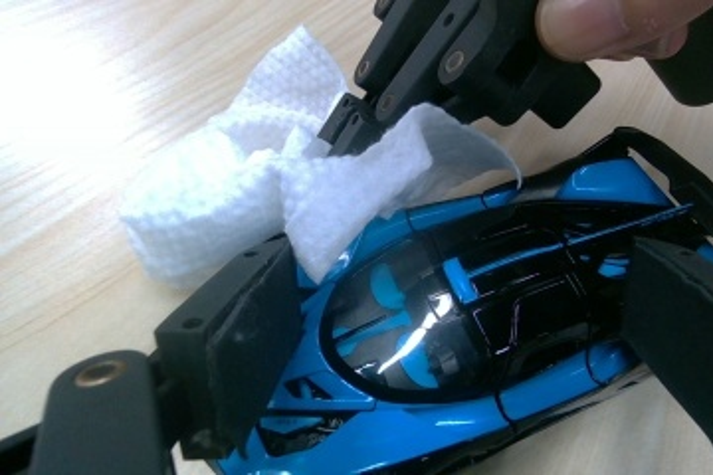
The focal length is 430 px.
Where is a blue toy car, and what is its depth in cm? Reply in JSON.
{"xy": [462, 347], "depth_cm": 9.4}
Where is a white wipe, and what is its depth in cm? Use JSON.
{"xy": [242, 183], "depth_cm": 10.8}
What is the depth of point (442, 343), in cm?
9.5
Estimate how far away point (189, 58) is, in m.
0.19
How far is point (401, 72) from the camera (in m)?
0.10
